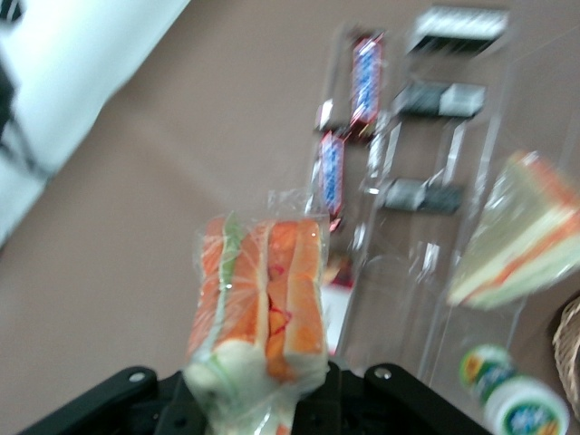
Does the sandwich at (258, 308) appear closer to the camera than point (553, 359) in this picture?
Yes.
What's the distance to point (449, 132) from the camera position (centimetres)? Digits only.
46.9
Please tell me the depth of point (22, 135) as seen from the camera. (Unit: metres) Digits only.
0.483
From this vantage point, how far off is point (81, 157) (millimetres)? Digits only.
532
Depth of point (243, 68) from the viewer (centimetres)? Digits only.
49.0
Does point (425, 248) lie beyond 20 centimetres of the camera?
Yes.
